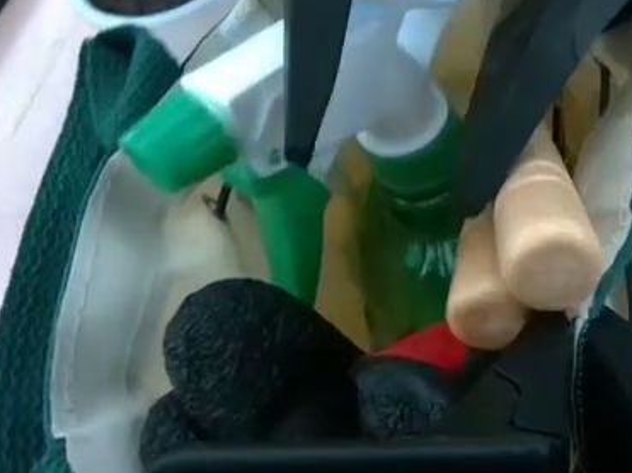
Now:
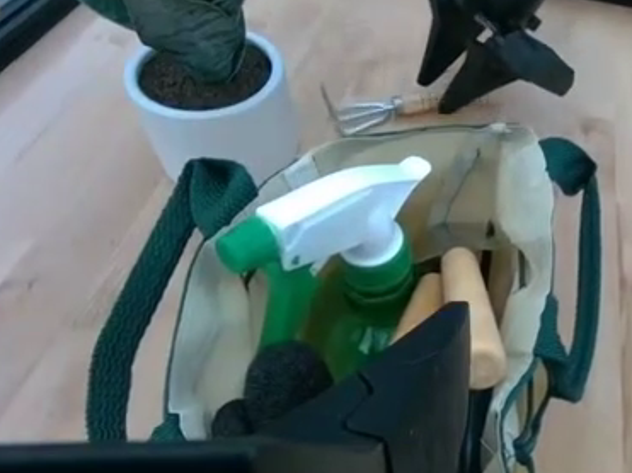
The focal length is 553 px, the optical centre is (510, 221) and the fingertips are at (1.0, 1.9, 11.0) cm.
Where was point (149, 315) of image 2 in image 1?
[63, 286]
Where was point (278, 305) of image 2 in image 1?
[272, 233]
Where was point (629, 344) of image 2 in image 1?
out of view
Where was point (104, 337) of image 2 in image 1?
[2, 332]
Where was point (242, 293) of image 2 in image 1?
[212, 225]
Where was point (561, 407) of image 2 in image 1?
out of view
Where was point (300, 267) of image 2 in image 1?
[287, 169]
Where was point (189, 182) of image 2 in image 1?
[87, 73]
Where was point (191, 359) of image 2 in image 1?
[108, 340]
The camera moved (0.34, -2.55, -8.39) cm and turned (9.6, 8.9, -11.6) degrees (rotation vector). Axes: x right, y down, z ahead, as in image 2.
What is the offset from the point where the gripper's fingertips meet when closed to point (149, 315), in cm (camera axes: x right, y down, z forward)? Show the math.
In image 1: (63, 286)
Lens distortion: small
Corrected for the turn = (63, 286) rotated by (-9.6, -8.9, 11.6) degrees = (-129, 281)
Parallax in x = -129 - 149 = -278 px
Pixels from centre = -129 - 510 = -639 px
Depth = (focal length * move right - pixels from centre * move ahead) / parallax = (553 * 0.34 - (-639) * (-8.39)) / (-278) = (188.02 - 5361.21) / (-278) = -5173.19 / (-278) = 18.6 cm
Right of the camera ≈ -12.3 cm
Down from the camera ≈ 3.2 cm
Offset = (right, down, depth) - fingertips = (-12.3, 3.2, 18.6) - (1.0, 1.9, 11.0) = (-13.3, 1.3, 7.6) cm
Would the fingertips close on that exact spot? no
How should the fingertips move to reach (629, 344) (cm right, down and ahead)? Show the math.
In image 1: out of view, so can't triangulate
Estimated depth ≈ 36.0 cm
Right of the camera = (x - centre x) * depth / focal length = (629 - 510) * 36.0 / 553 = 7.7 cm
Down from the camera = (y - centre y) * depth / focal length = (344 - 221) * 36.0 / 553 = 8.0 cm
Offset = (right, down, depth) - fingertips = (7.7, 8.0, 36.0) - (1.0, 1.9, 11.0) = (6.7, 6.1, 25.0) cm
Would the fingertips close on that exact spot? no
